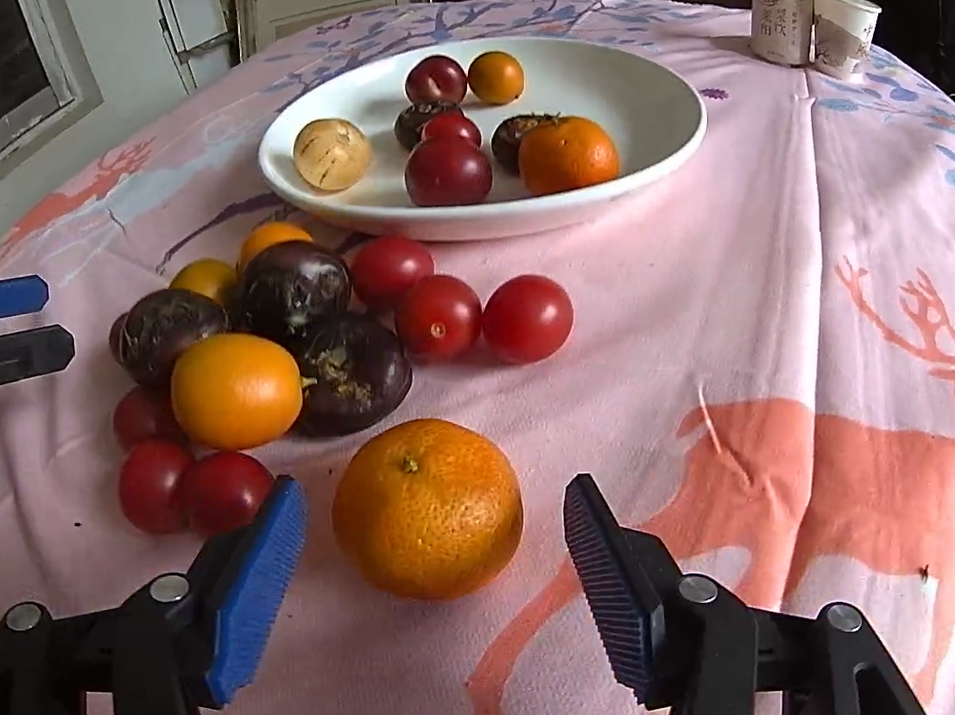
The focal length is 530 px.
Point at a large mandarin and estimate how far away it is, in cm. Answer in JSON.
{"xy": [427, 507], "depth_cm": 11.0}
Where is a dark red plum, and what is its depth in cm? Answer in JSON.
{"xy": [446, 172], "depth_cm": 21.7}
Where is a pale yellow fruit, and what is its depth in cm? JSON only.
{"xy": [332, 153], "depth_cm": 24.3}
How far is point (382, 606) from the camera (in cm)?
12.8
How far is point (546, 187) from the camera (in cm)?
21.9
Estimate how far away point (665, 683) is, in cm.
6.1
